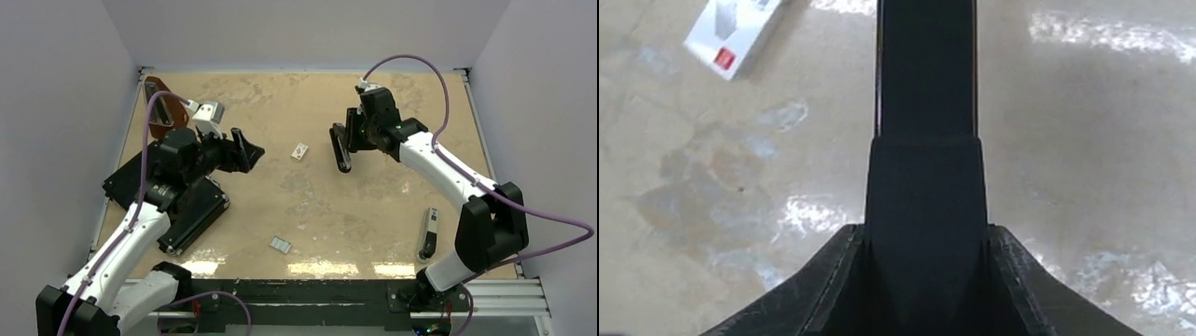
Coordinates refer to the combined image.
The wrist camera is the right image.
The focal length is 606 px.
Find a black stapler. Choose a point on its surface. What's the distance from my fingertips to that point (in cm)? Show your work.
Where the fingertips would meet: pixel (928, 237), depth ≈ 14.9 cm
Black stapler: pixel (925, 63), depth ≈ 14.8 cm
Ahead = object depth − fingertip depth = 14.8 − 14.9 = -0.1 cm
Right of the fingertips ≈ -0.1 cm
Down from the fingertips ≈ -4.2 cm
Total distance = √(ahead² + right² + down²) = √((-0.1)² + (-0.1)² + (-4.2)²) = 4.2 cm
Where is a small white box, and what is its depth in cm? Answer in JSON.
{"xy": [739, 16], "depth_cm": 27.8}
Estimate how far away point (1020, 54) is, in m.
0.27
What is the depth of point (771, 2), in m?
0.27
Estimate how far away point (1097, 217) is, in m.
0.27
